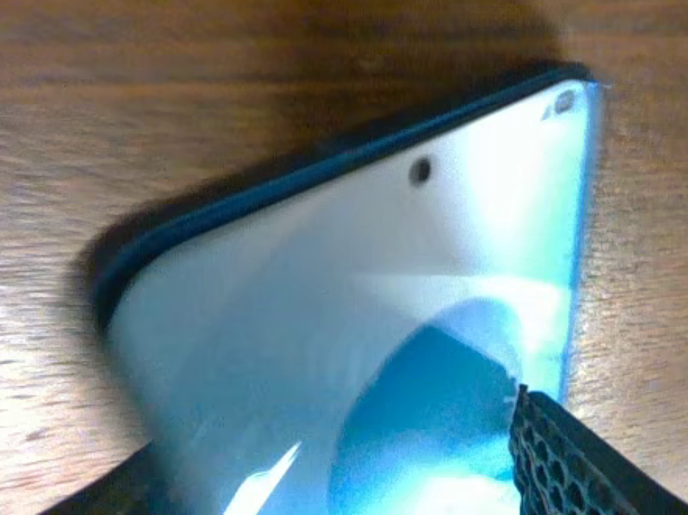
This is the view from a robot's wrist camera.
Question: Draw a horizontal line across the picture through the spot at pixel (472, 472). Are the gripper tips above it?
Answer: yes

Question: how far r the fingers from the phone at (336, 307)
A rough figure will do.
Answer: 1 in

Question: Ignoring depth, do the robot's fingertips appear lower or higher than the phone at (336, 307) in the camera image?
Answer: lower

